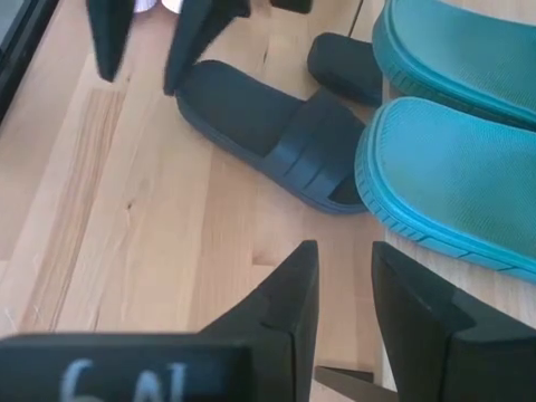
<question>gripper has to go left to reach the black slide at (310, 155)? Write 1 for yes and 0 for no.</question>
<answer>1</answer>
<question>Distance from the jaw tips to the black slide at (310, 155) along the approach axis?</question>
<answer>approx. 22.0 cm</answer>
